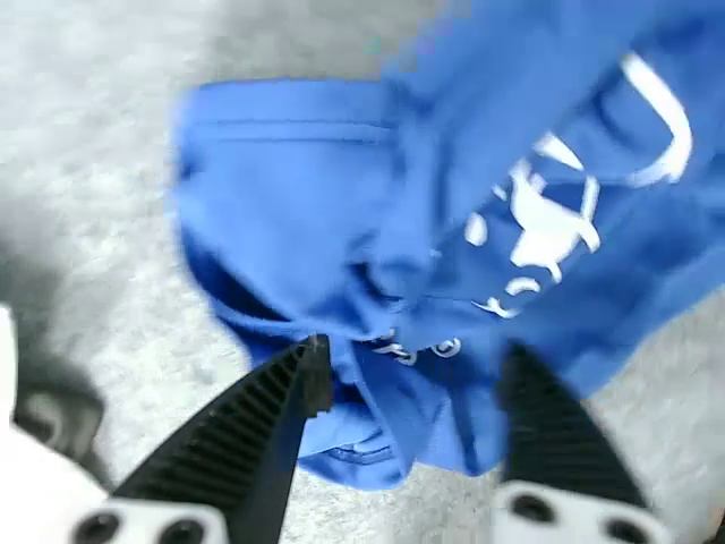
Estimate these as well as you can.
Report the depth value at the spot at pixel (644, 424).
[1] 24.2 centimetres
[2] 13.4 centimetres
1
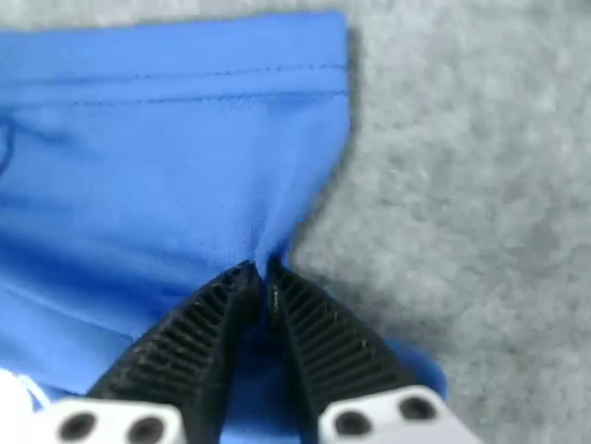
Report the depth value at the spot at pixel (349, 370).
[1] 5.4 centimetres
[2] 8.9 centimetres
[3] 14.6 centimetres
2
